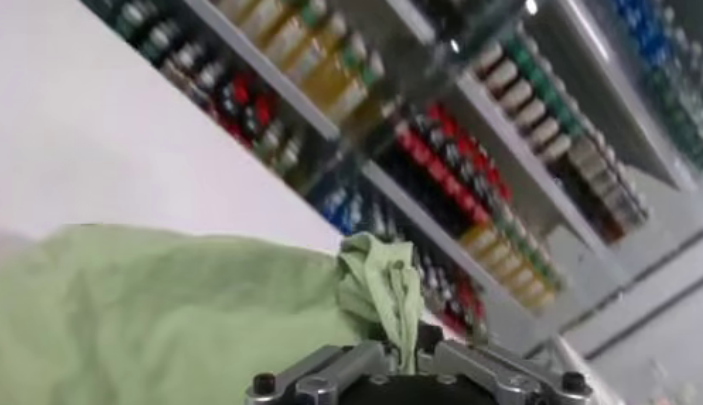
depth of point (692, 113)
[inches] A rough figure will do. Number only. 56
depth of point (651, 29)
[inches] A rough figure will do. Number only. 52
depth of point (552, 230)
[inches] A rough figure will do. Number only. 75
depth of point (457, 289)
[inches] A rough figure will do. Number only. 65
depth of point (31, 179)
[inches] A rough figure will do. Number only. 11
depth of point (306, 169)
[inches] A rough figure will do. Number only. 52
